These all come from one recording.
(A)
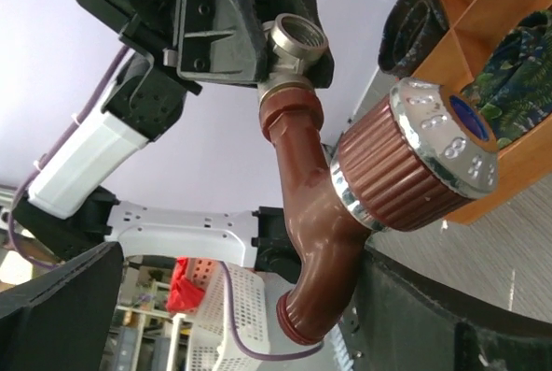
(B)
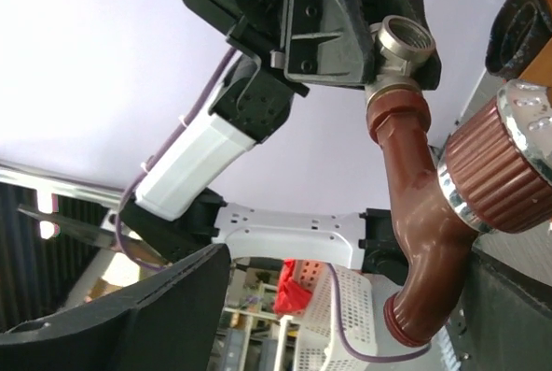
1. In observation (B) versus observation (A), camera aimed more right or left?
left
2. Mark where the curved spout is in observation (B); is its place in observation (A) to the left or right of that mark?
left
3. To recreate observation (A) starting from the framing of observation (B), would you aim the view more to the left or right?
right
